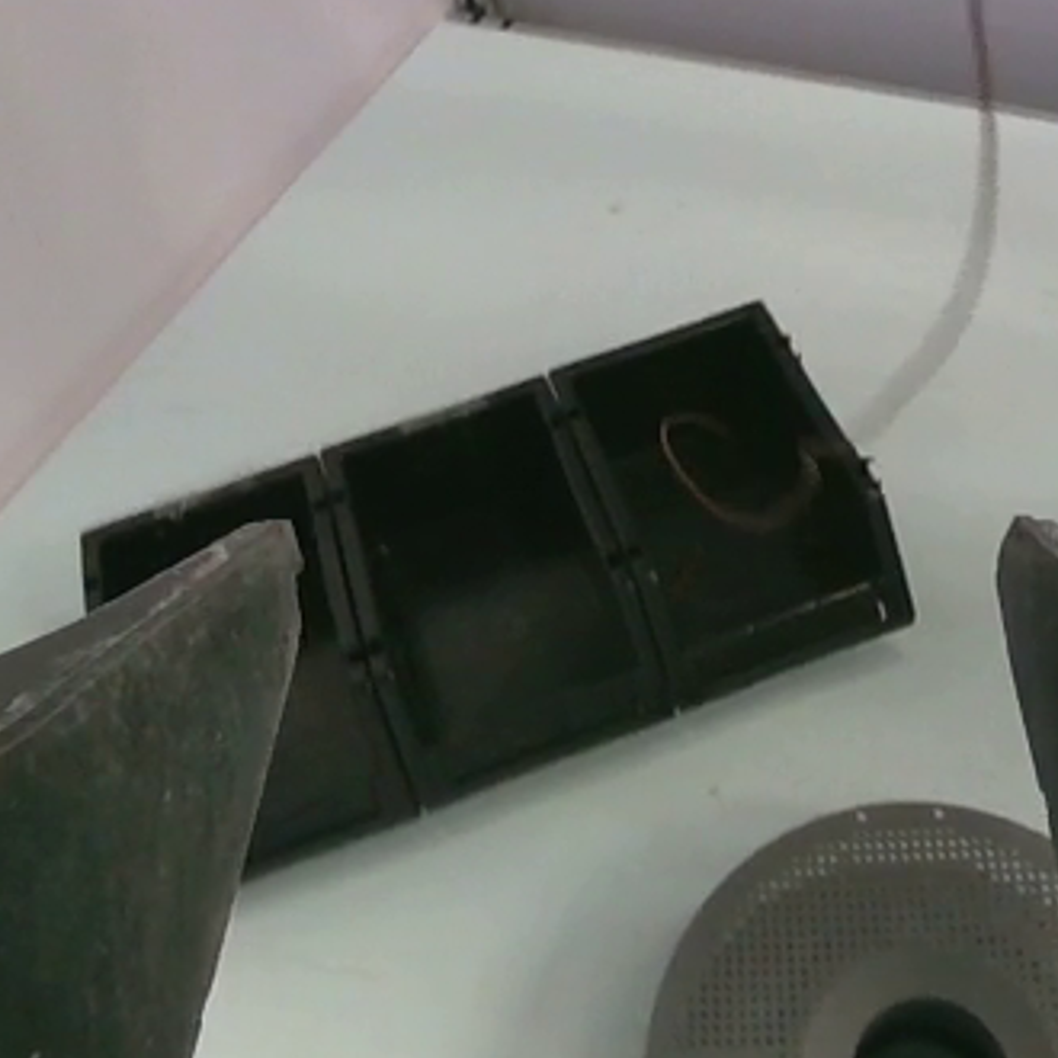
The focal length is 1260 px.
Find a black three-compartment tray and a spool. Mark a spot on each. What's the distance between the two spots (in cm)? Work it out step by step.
Black three-compartment tray: pixel (620, 585), depth ≈ 56.0 cm
Spool: pixel (876, 998), depth ≈ 44.9 cm
Gap across the image ≈ 16.4 cm
Depth gap = 56.0 − 44.9 = 11.1 cm
Distance = √(gap across the image² + depth gap²) = √(16.4² + 11.1²) = 19.8 cm
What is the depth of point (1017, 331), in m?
0.74
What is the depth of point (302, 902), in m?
0.56
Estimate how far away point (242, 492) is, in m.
0.62
